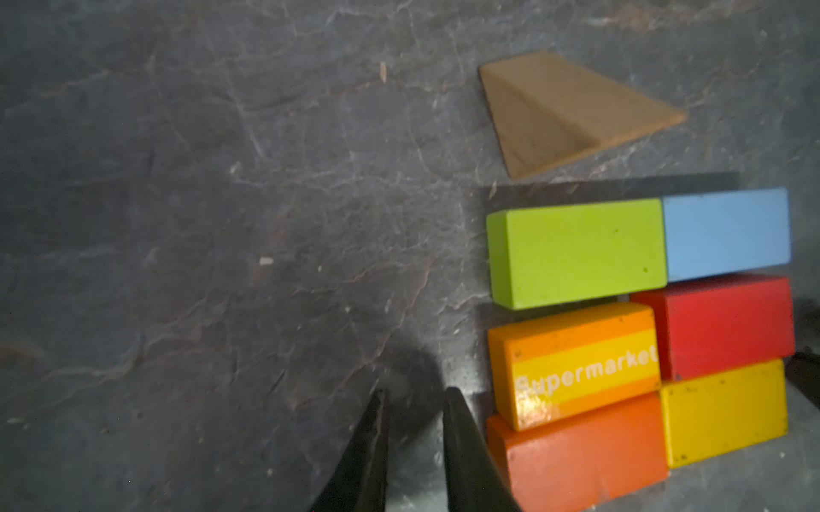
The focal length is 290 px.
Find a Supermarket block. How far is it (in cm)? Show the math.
Position in the image: (573, 361)
Edges: (493, 382), (656, 347)
Span in pixels = √((656 - 493)² + (382 - 347)²) = 167 px
Actual span ≈ 6.0 cm
Distance from the camera = focal length × actual span / span in pixels = 290 × 6.0 / 167 = 10.4 cm
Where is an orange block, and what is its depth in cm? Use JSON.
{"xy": [590, 457], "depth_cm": 9.6}
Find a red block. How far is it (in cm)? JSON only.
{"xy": [724, 326], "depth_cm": 10.8}
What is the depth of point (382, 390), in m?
0.093
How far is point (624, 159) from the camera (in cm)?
11.6
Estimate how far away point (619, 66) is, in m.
0.116
